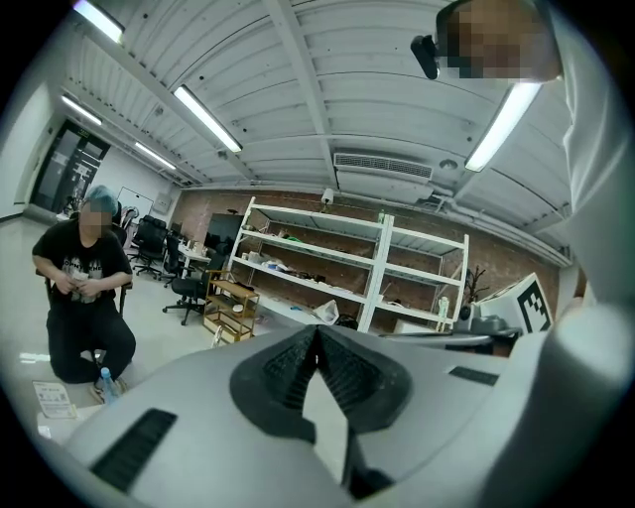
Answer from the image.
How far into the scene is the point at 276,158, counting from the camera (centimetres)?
241.7 centimetres

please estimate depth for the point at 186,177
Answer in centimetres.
348.0 centimetres

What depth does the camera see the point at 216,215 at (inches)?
103.3 inches

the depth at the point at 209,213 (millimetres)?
3373 millimetres

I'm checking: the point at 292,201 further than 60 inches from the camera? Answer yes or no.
yes

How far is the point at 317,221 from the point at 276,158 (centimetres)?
148.7 centimetres

